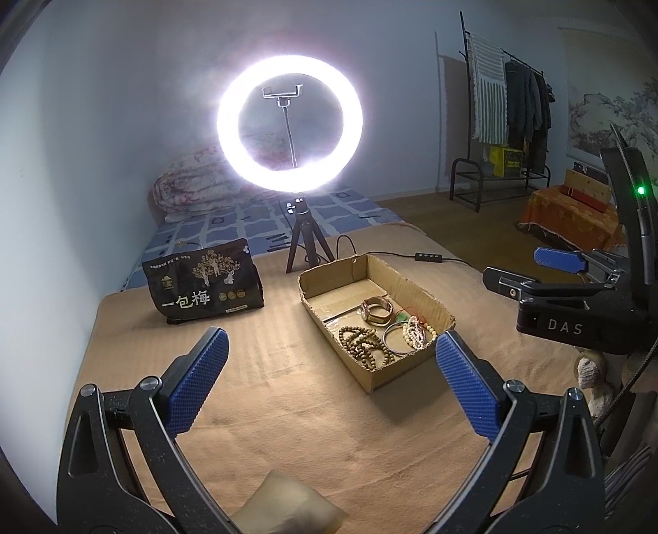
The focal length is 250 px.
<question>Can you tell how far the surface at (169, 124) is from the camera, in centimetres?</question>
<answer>115.7</answer>
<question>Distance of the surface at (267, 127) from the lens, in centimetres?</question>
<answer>134.3</answer>
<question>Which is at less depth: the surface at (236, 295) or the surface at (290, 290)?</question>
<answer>surface at (236, 295)</answer>
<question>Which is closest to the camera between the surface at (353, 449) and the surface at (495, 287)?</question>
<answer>surface at (495, 287)</answer>
